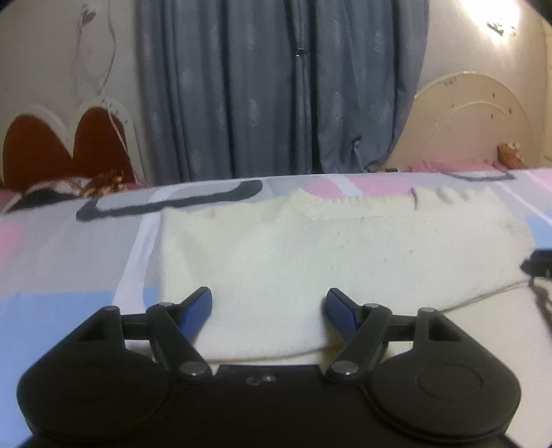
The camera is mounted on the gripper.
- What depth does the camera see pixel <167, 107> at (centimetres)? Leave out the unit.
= 97.6
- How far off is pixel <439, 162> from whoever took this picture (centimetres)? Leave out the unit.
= 129.3
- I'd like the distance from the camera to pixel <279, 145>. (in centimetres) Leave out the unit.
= 117.5
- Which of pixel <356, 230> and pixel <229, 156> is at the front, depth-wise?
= pixel <356, 230>
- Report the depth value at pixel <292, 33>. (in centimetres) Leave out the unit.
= 88.9
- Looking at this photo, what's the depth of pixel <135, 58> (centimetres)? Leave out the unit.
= 89.3
